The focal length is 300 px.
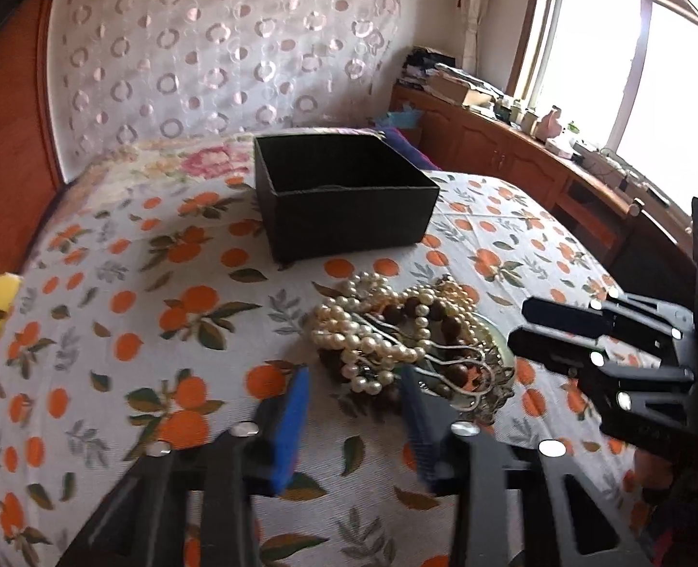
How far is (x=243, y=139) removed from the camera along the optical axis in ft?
3.655

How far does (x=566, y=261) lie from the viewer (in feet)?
0.959

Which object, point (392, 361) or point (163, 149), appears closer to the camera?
point (392, 361)

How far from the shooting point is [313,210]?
190 mm

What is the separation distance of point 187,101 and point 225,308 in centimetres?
200.3

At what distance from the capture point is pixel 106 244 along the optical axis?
205 mm

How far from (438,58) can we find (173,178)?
6.266 ft

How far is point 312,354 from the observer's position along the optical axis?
0.542 feet

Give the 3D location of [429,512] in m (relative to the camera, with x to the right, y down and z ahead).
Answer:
(0.039, 0.109, 0.107)

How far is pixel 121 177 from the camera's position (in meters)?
0.779

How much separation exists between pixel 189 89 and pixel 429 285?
203.7 centimetres

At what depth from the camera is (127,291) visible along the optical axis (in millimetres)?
174

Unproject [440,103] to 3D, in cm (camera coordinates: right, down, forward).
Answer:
(57.0, -114.9, 156.5)

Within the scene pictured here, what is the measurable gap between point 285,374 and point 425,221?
0.161 meters

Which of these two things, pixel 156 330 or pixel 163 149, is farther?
pixel 163 149

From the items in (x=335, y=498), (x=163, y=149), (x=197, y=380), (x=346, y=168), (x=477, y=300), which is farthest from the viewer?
(x=163, y=149)

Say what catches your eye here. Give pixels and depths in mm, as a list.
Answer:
- open black box (341, 197): 190 mm
- wooden sideboard (524, 154): 1166 mm

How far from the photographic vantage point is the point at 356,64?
1689 mm
